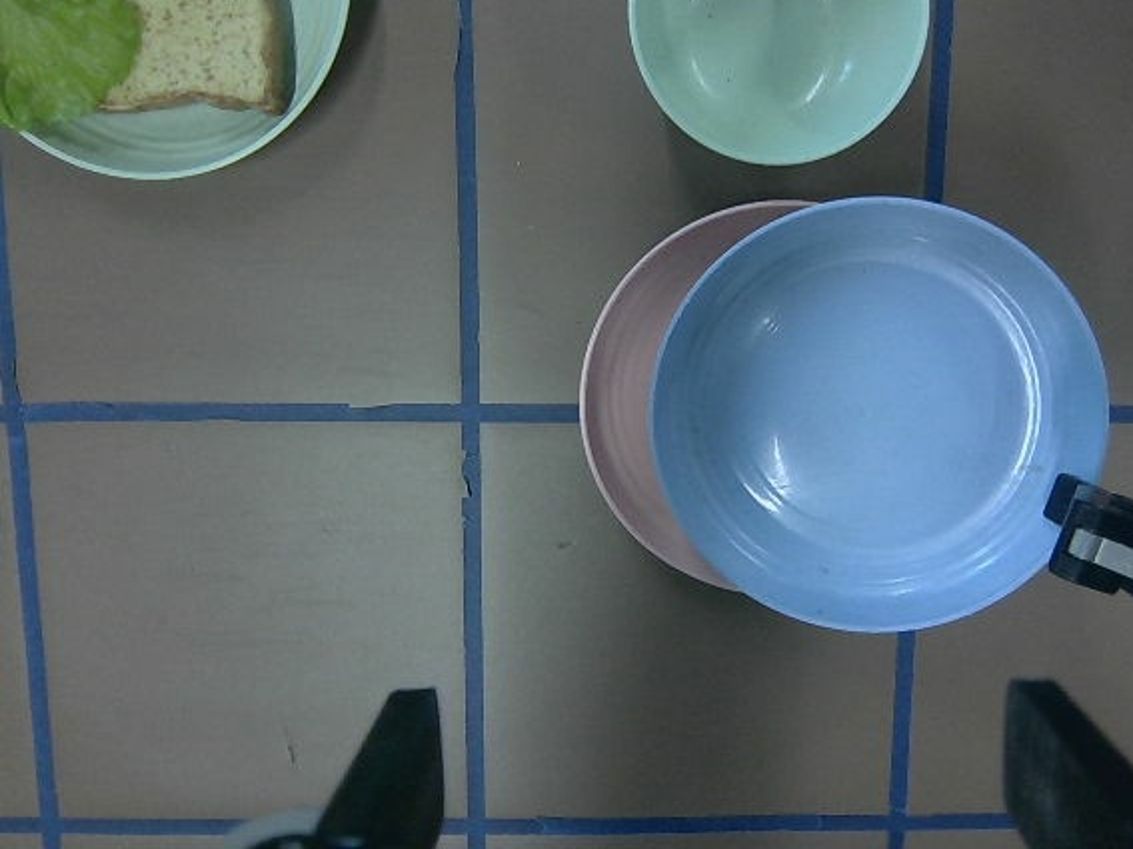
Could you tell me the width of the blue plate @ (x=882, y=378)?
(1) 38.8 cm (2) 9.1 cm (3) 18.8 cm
3
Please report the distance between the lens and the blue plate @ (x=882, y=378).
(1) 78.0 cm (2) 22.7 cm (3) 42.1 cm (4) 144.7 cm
3
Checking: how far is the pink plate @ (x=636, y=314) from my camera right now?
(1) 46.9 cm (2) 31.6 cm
1
